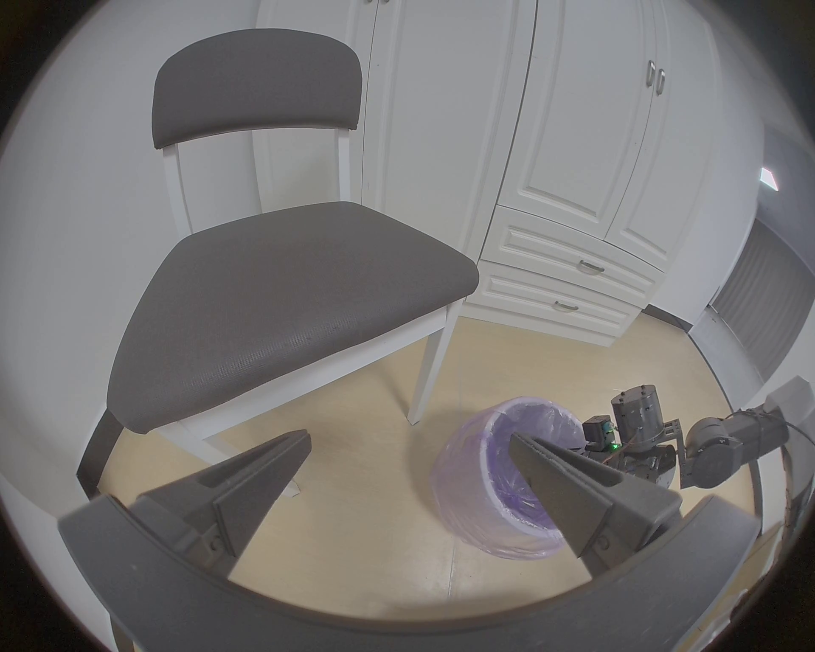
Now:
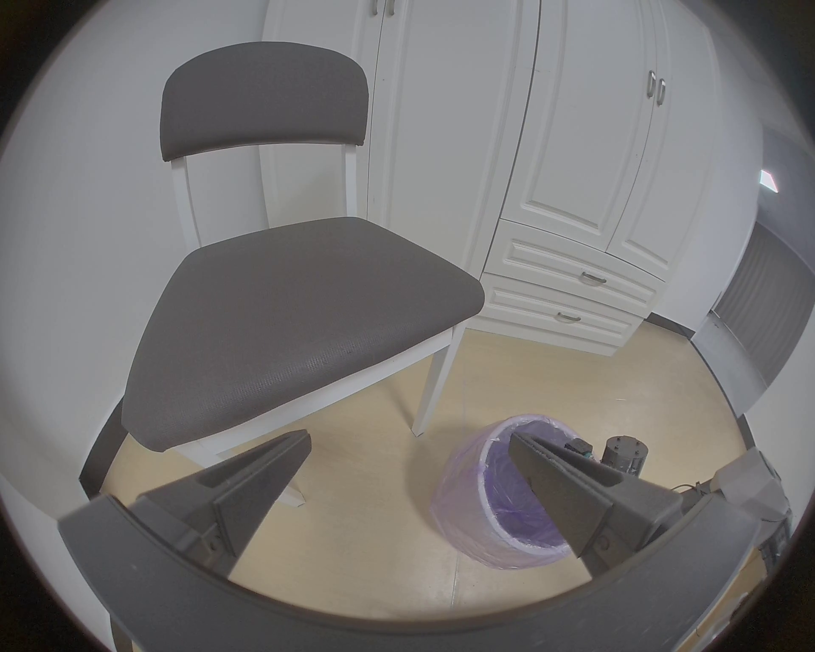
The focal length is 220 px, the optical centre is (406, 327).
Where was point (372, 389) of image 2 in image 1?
[367, 377]
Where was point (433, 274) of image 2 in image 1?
[426, 254]
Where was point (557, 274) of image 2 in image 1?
[555, 262]
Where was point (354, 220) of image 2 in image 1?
[348, 205]
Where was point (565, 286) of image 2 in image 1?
[563, 275]
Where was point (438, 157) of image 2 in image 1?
[434, 142]
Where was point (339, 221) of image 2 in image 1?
[332, 205]
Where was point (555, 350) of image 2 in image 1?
[553, 340]
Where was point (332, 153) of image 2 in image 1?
[325, 138]
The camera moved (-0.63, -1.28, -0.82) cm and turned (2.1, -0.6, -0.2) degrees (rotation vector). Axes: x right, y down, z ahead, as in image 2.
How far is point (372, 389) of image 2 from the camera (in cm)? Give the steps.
Same point in image 1: (367, 377)
Lens distortion: small
Corrected for the turn = (367, 377) rotated by (-2.1, 0.6, 0.2) degrees = (369, 385)
Parallax in y = 385 - 389 = -4 px, too small to triangulate
Depth ≈ 63.1 cm
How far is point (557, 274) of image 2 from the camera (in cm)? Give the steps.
Same point in image 1: (555, 262)
Lens distortion: too large to triangulate
Depth ≈ 64.4 cm
